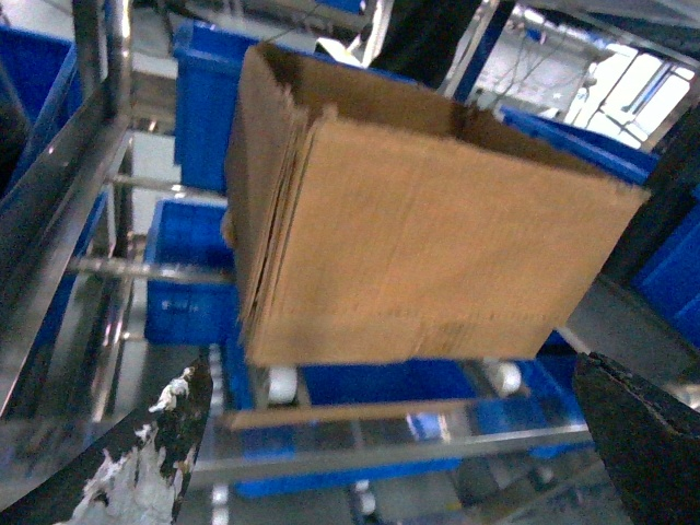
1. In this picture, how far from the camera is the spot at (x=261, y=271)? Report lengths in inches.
12.2 inches
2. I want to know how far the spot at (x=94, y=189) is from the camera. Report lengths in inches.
21.0 inches
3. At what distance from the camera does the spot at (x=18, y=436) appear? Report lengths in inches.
10.3 inches
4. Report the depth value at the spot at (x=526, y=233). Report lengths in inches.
13.8 inches
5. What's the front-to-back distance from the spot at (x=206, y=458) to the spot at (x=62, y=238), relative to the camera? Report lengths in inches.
6.3 inches
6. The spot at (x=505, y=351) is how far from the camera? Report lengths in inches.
17.3 inches
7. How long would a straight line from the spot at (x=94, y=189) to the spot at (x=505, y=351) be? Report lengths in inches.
20.2 inches
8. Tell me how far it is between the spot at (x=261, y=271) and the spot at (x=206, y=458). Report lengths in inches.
5.1 inches
